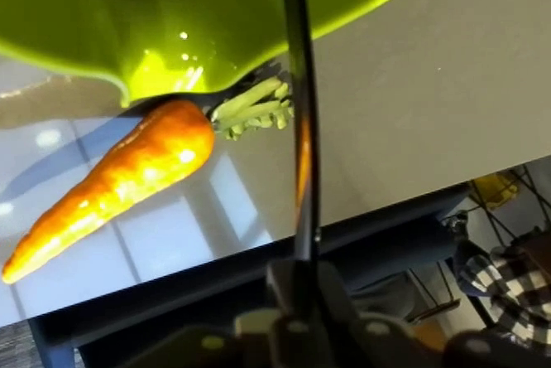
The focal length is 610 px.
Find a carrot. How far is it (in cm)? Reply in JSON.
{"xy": [165, 150], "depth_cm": 31.7}
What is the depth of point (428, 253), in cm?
227.8
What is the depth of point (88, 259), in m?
0.49
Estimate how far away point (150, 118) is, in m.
0.33
